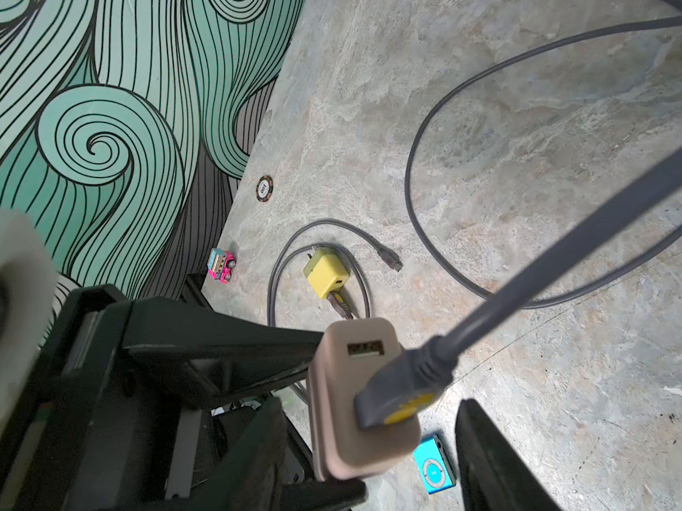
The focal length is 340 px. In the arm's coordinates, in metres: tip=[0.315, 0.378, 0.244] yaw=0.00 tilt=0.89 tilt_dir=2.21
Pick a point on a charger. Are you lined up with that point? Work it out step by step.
Charger: at (359, 396)
Going straight down, the gripper lands at: (366, 418)
Offset right in the picture ≈ -0.002 m
Offset up in the picture ≈ 0.005 m
Picture right, in the arm's axes = (cos(yaw), sin(yaw)) = (cos(0.00), sin(0.00)) = (1.000, 0.000)
Picture up, in the arm's axes = (-sin(yaw), cos(yaw)) = (0.000, 1.000)
Move = offset right × picture right + offset up × picture up = -0.002 × (1.000, 0.000) + 0.005 × (0.000, 1.000) = (-0.002, 0.005) m
Goal = tip + move = (0.315, 0.378) + (-0.002, 0.005) = (0.313, 0.383) m
Length of the move = √((-0.002)² + 0.005²) = 0.005 m
Lined up (within 0.02 m)? 0.005 < 0.02, so yes
